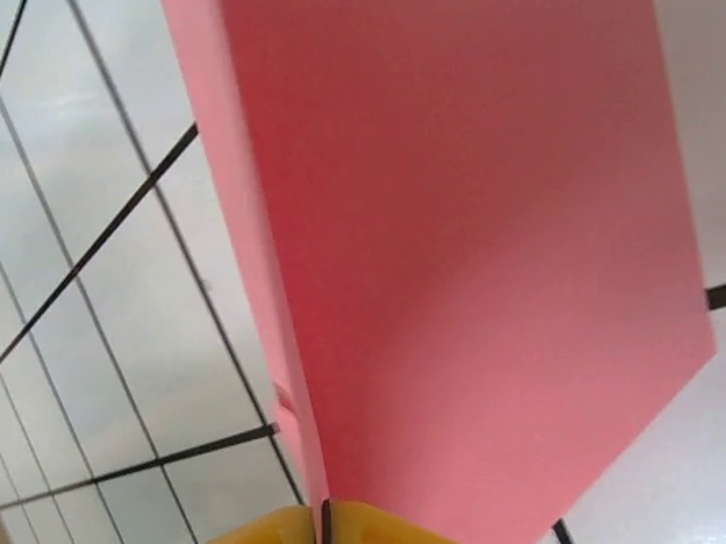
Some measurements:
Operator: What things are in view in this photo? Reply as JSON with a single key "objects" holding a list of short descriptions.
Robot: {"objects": ["pinkish-red flat sheet-like item", "white surface with dark grid lines", "yellow gripper tips"]}
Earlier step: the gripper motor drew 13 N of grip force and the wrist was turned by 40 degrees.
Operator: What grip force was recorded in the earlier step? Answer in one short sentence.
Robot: The recorded grip force was 13 N.
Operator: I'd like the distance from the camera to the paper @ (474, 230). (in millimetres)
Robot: Approximately 131 millimetres
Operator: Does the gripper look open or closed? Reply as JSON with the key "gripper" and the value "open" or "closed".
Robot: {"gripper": "closed"}
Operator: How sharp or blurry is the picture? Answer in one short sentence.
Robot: The picture is somewhat soft and blurry.
